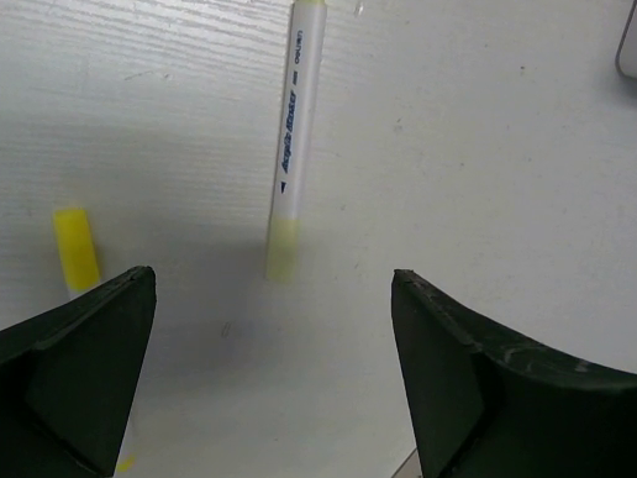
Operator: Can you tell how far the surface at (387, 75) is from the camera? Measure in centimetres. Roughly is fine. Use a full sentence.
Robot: The range from the camera to the surface at (387, 75) is 21 centimetres.
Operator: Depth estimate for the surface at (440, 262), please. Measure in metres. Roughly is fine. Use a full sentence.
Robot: The surface at (440, 262) is at a depth of 0.25 metres.
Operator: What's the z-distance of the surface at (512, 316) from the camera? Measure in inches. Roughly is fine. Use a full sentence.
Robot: From the viewpoint of this photo, the surface at (512, 316) is 11 inches away.
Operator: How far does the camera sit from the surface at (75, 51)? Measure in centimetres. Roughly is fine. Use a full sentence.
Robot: The distance from the camera to the surface at (75, 51) is 17 centimetres.
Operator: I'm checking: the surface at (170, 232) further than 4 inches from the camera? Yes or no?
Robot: yes
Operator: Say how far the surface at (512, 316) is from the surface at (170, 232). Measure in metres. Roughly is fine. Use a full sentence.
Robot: The distance separating the surface at (512, 316) and the surface at (170, 232) is roughly 0.20 metres.
